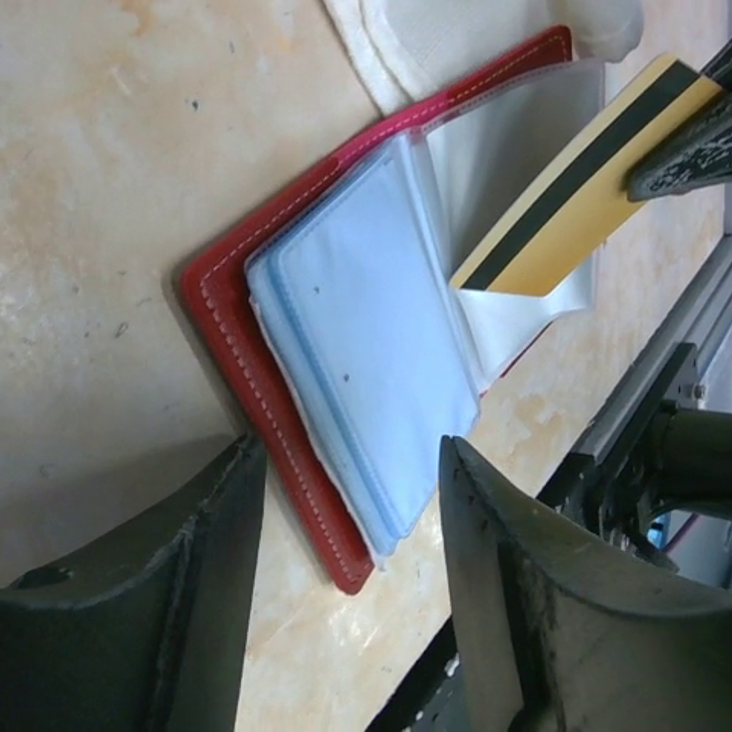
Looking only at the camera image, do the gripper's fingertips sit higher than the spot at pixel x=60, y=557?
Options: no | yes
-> yes
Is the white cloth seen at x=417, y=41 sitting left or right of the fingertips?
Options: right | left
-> right
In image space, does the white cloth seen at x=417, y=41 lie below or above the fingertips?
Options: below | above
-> above
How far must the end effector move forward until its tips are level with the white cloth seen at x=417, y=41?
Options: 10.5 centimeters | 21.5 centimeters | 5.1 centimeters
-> 10.5 centimeters
